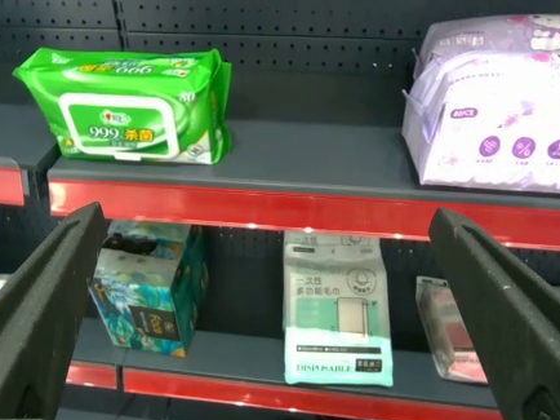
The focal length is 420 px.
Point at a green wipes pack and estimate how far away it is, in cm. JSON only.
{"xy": [124, 104], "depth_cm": 39.8}
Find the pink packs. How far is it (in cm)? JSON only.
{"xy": [529, 110], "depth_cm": 36.5}
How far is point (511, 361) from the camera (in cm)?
9.1
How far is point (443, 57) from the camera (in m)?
0.415
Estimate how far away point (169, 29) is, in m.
0.613
